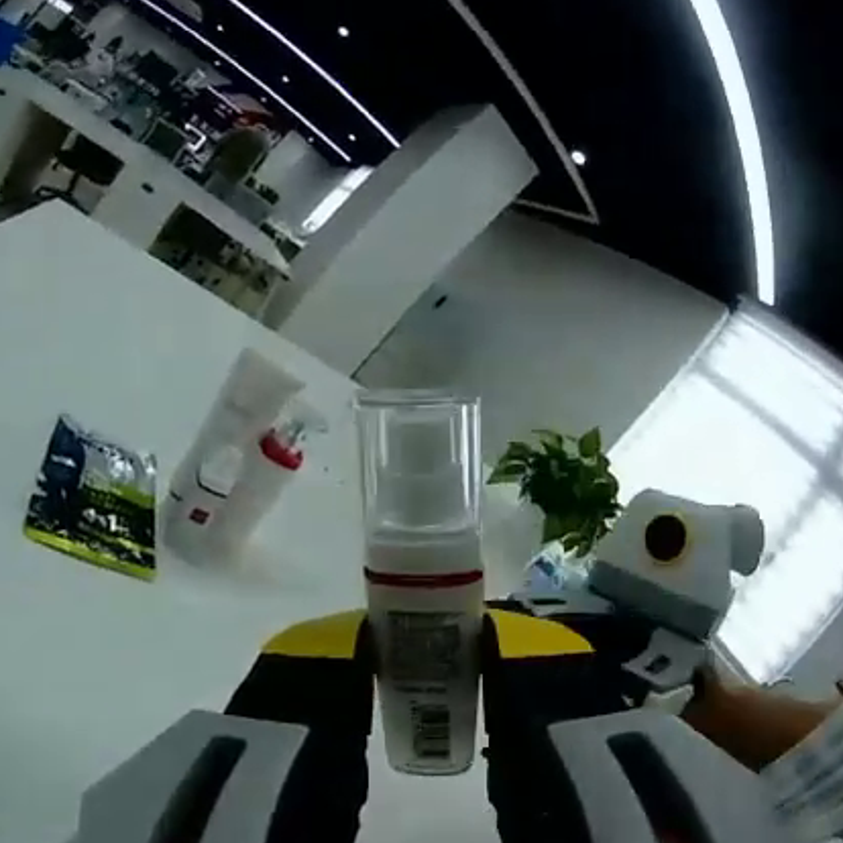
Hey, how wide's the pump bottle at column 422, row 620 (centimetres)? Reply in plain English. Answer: Best guess: 2.8 centimetres.
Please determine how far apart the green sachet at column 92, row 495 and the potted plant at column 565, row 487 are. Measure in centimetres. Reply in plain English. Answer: Close to 96.7 centimetres.
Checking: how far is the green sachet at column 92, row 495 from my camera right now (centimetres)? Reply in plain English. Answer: The depth is 28.2 centimetres.
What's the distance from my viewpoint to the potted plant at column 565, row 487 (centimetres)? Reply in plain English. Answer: Looks like 100.6 centimetres.
